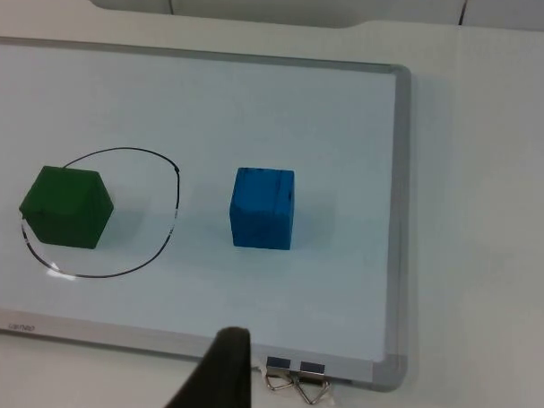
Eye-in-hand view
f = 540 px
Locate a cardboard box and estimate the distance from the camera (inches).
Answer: This photo doesn't show any cardboard box.
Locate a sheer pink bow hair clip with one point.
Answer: I don't see a sheer pink bow hair clip.
